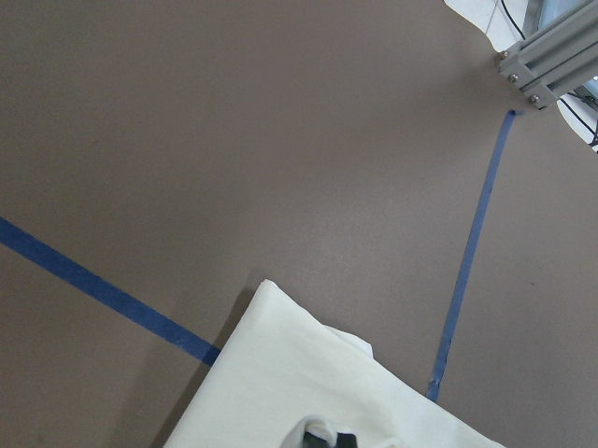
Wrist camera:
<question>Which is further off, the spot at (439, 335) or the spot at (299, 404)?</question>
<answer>Comparing the spot at (439, 335) with the spot at (299, 404), the object at greater depth is the spot at (439, 335).</answer>
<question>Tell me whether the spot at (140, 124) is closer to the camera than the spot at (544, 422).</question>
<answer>Yes</answer>
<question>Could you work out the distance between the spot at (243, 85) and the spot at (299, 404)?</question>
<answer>The distance of the spot at (243, 85) from the spot at (299, 404) is about 20.9 cm.</answer>
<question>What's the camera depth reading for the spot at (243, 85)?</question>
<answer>Relative to the camera, the spot at (243, 85) sits at a depth of 29.9 cm.</answer>
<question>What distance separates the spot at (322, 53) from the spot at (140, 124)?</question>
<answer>A straight line from the spot at (322, 53) to the spot at (140, 124) would be 16.0 cm long.</answer>
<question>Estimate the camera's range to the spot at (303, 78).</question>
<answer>The range from the camera to the spot at (303, 78) is 32.5 cm.</answer>
